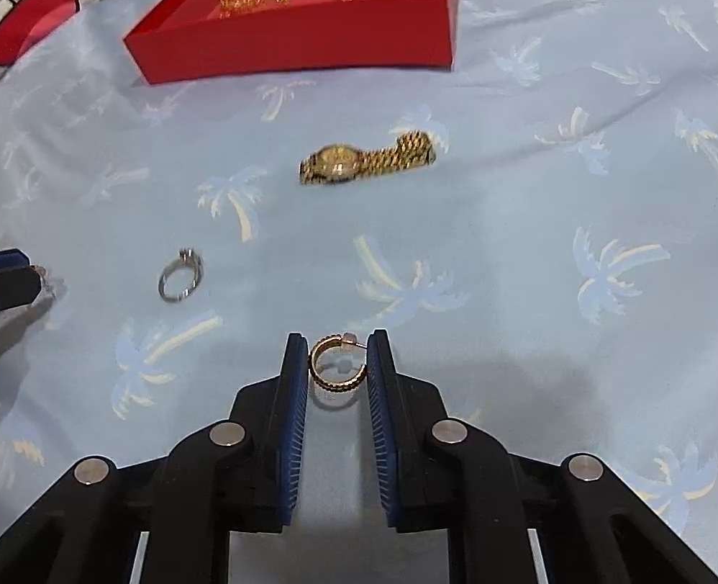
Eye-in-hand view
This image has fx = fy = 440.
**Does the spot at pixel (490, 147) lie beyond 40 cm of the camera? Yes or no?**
no

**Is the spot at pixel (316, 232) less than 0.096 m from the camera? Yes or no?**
no

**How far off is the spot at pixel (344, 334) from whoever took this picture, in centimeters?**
around 15.2 cm

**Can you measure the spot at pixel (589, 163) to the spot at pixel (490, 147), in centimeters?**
around 5.1 cm

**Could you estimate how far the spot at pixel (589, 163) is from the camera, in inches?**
around 7.4 in

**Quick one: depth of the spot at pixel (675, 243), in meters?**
around 0.158 m

